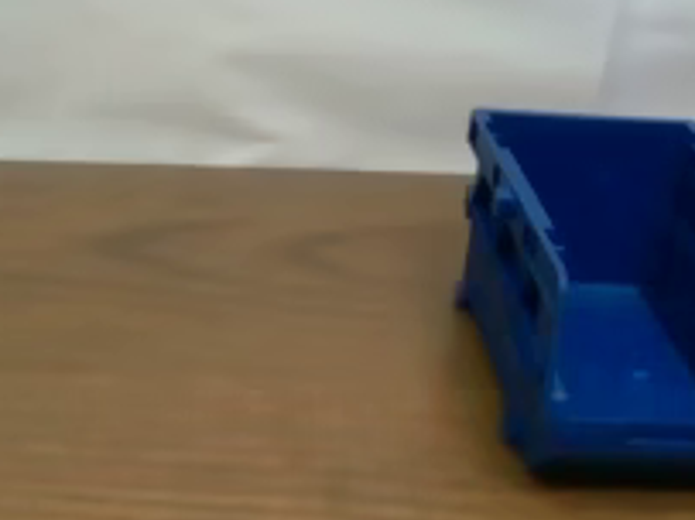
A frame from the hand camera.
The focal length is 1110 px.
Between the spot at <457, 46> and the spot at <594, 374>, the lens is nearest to the spot at <594, 374>.
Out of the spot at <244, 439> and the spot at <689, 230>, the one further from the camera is the spot at <689, 230>.
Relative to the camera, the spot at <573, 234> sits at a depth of 50.7 cm.
